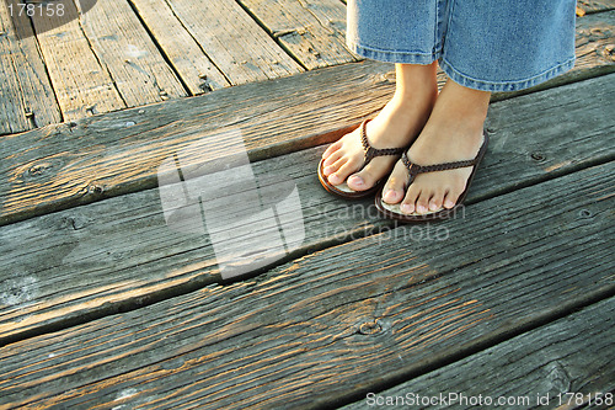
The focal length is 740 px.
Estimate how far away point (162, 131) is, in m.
1.045
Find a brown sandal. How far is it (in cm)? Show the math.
Pixel: (431, 169)
Edges: (384, 216), (486, 150)
Apparent size = √((486 − 384)² + (216 − 150)²) = 121 px
Real size ≈ 15.0 cm
Depth = focal length × real size ÷ apparent size = 740 × 15.0 ÷ 121 = 91.7 cm
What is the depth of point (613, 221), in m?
0.904
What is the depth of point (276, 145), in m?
1.019
